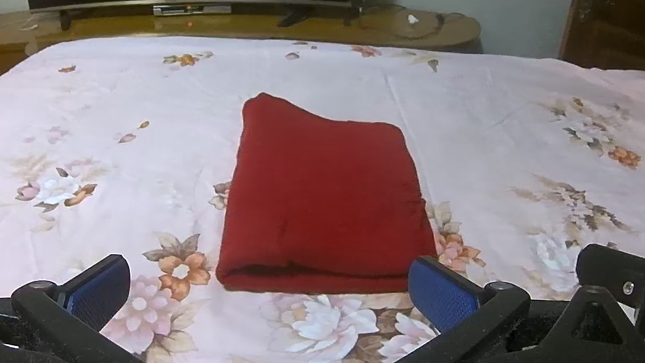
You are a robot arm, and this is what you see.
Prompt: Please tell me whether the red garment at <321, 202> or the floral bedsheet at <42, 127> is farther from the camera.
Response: The floral bedsheet is the more distant one.

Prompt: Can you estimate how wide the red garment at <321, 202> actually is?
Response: 219 millimetres, roughly.

